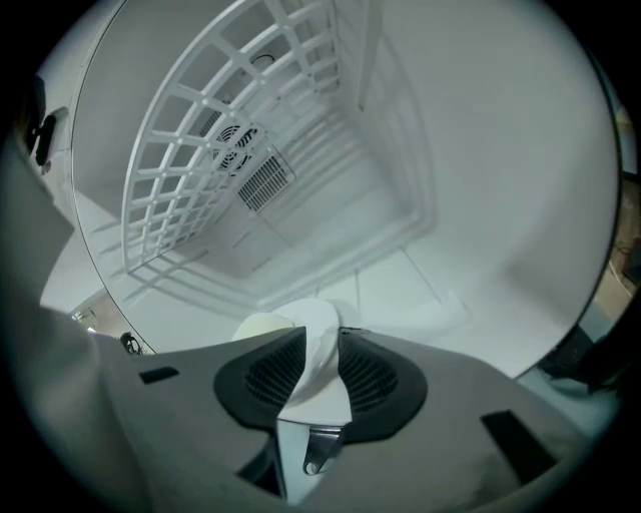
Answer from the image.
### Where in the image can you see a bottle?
This image doesn't seem to have a bottle in it.

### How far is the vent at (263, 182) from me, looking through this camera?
It's 8.5 inches away.

